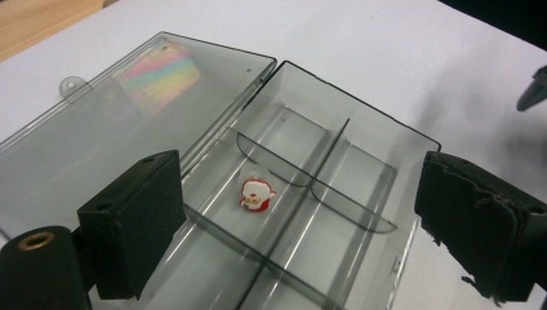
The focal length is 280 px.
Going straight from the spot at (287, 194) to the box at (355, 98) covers 8.1 cm.
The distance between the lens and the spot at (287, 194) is 19.6 cm.
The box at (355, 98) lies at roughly 19.2 cm from the camera.
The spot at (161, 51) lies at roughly 24.5 cm from the camera.
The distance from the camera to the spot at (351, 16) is 31.4 cm.
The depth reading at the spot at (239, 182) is 19.6 cm.
